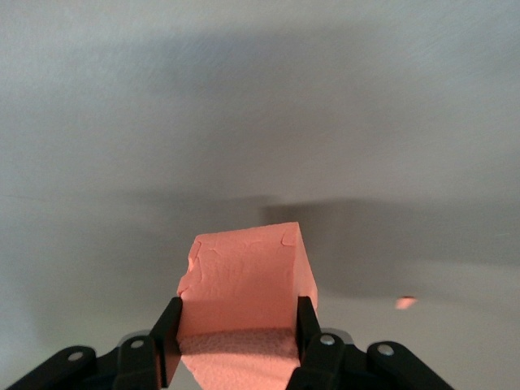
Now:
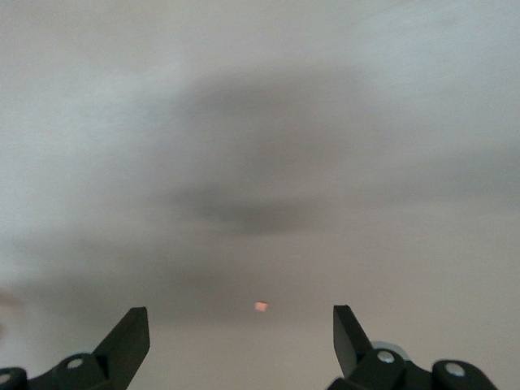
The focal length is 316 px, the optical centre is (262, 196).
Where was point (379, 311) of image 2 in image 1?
out of view
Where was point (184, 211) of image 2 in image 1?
[322, 148]
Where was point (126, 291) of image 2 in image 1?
[183, 262]
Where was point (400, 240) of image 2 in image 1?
out of view
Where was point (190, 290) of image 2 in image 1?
hidden
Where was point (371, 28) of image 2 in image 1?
out of view
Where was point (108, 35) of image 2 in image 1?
out of view
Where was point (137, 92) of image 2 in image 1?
out of view
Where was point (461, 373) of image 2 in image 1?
on the gripper
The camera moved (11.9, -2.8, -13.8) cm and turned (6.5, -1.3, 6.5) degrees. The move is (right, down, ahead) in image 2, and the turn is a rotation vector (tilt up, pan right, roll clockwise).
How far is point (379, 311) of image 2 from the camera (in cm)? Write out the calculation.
In image 1: out of view, so can't triangulate
Depth ≈ 31.9 cm
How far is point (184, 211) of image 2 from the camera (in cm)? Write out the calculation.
In image 1: (322, 148)
Lens distortion: small
Corrected for the turn = (322, 148) rotated by (-6.5, 1.3, -6.5) degrees = (325, 177)
Parallax in x = 325 - 184 = 141 px
Pixels from centre = 325 - 262 = 63 px
Depth = (focal length * move right - pixels from centre * move ahead) / parallax = (316 * 11.9 - 63 * (-13.8)) / 141 = (3760.4 - (-869.4)) / 141 = 4629.8 / 141 = 32.8 cm
